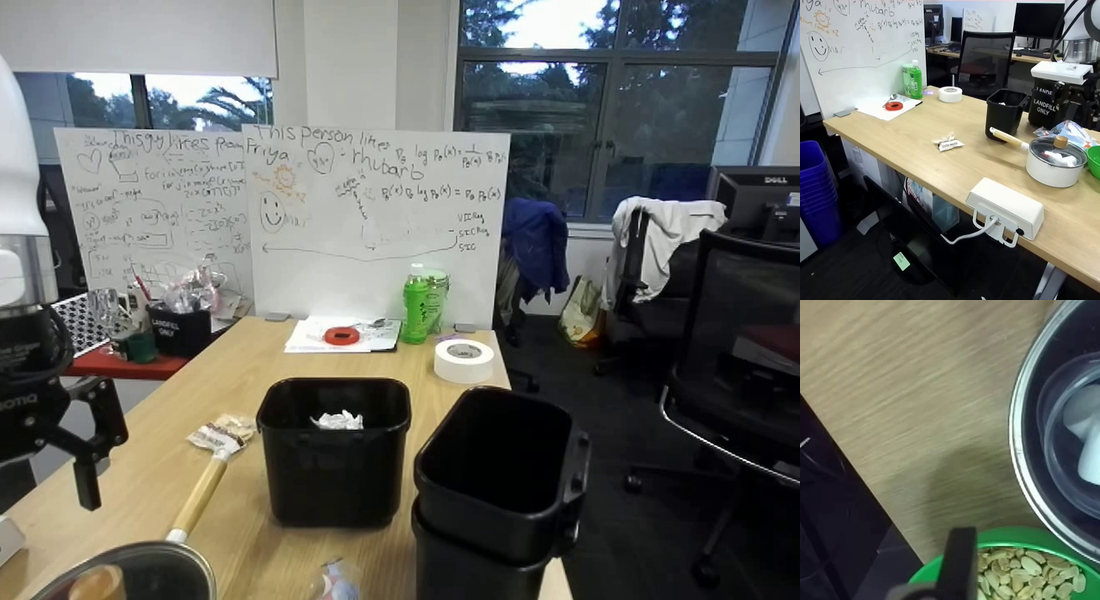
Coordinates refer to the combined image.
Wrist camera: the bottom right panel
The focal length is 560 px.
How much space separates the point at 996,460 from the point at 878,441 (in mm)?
79

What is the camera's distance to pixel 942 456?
37.4 cm

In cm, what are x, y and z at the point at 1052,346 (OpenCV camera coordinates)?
(4.5, -4.6, 24.7)

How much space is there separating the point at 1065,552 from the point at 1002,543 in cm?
3.7

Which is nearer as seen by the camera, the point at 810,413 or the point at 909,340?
the point at 909,340

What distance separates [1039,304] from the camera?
31.8 centimetres

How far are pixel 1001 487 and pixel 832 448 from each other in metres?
0.155

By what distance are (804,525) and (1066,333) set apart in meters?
0.295

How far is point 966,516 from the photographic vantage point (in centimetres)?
38.9

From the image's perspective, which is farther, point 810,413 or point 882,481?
point 810,413

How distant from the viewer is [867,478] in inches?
15.57

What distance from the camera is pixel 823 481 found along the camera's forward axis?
1.558 feet

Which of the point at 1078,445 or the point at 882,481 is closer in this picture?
the point at 1078,445

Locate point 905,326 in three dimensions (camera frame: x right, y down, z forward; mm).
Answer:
(-25, -73, 344)

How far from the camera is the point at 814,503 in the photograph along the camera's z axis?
0.473 m

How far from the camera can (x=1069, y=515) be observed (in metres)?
0.269

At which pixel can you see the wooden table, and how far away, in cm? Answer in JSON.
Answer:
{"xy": [907, 341], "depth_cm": 34.8}

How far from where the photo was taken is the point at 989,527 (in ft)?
1.277
